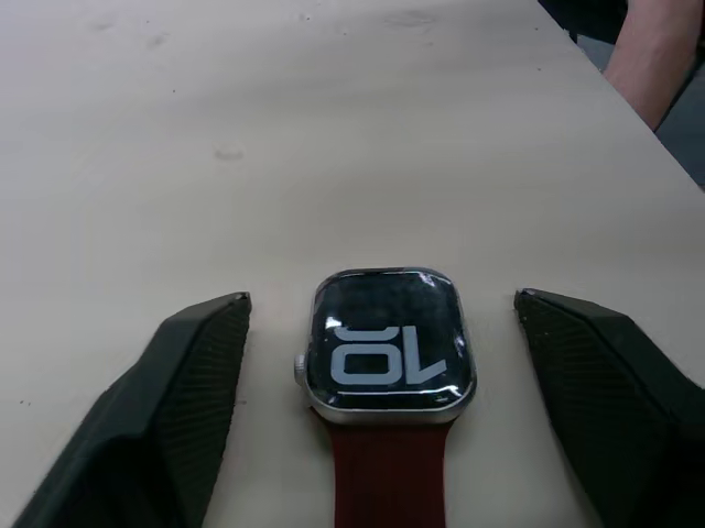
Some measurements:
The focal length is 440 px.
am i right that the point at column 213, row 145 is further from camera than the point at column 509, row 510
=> Yes.
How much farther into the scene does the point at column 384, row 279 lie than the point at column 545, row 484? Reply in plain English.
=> The point at column 384, row 279 sits deeper in the scene than the point at column 545, row 484, by 2.1 cm.
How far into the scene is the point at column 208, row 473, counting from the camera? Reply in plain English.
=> The point at column 208, row 473 sits 6.9 cm from the camera.
